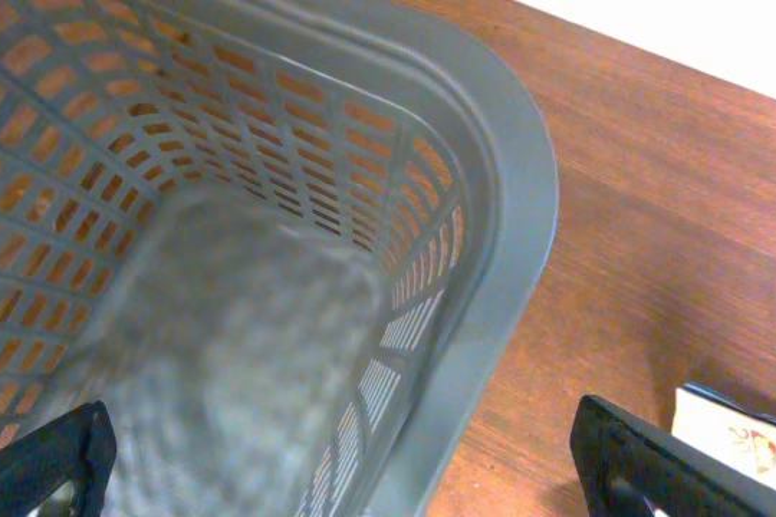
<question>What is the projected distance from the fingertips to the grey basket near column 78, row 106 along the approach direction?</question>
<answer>25 centimetres.</answer>
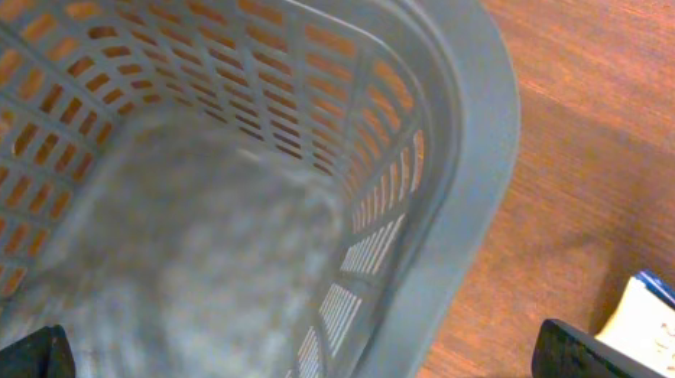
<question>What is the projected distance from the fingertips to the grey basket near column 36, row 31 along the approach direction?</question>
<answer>25 centimetres.</answer>
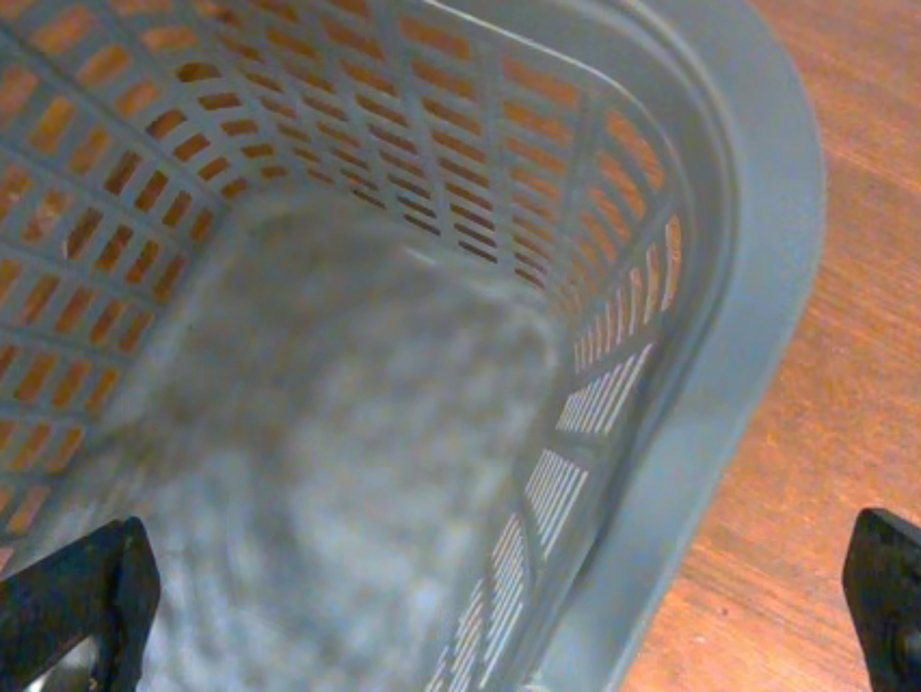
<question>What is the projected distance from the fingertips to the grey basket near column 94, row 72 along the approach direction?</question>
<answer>24 centimetres.</answer>
